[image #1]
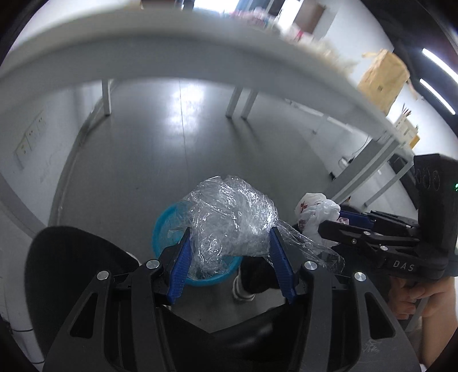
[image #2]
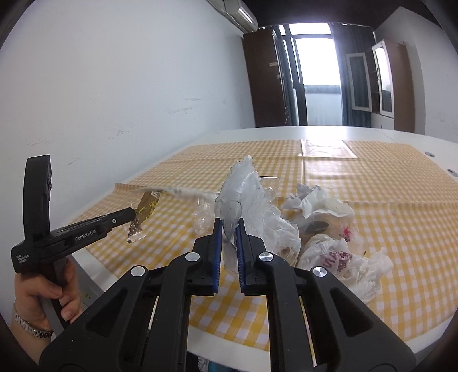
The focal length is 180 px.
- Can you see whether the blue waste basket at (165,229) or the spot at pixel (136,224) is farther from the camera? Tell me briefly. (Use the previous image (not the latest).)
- Farther: the spot at pixel (136,224)
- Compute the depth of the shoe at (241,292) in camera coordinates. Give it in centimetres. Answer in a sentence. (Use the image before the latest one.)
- I'd estimate 58.3 cm.
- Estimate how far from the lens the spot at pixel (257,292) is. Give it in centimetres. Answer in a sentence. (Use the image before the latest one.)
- The camera is 53.1 cm from the spot at pixel (257,292).
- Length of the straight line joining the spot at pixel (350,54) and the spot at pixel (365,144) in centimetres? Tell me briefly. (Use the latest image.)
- 285.2 cm or so.
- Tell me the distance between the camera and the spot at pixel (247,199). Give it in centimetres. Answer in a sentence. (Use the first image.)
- The camera is 12.2 cm from the spot at pixel (247,199).
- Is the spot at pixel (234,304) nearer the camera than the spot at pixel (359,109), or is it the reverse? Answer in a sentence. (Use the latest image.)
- The spot at pixel (234,304) is nearer the lens.
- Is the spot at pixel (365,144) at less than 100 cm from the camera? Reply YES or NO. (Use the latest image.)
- YES
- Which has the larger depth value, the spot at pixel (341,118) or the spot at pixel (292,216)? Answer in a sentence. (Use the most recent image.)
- That would be the spot at pixel (341,118).
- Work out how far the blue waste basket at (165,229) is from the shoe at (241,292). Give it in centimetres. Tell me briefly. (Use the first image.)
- ~36.9 cm
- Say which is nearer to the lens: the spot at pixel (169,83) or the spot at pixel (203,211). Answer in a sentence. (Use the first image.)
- The closer one is the spot at pixel (203,211).
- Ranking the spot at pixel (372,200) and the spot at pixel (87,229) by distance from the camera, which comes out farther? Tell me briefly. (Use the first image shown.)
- The spot at pixel (372,200), I'd say.
